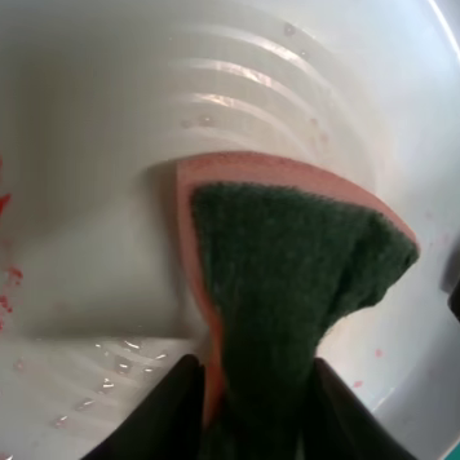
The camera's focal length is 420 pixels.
Query: How far ahead, along the approach direction, is the plate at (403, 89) from the gripper fingers? I need it in centimetres. Answer in JSON.
Result: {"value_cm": 3.7}
Query: Which way is the plate, left or right of the gripper jaws? Answer in JSON.
Result: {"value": "right"}
Query: up/down in my cam frame to face the plate
Answer in JSON.
Result: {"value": "up"}
Query: how much do we shift the wrist sideways to center the fingers on the sponge
I need it in centimetres. Answer in JSON. Use signs: + is right.
Result: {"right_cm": 1.0}
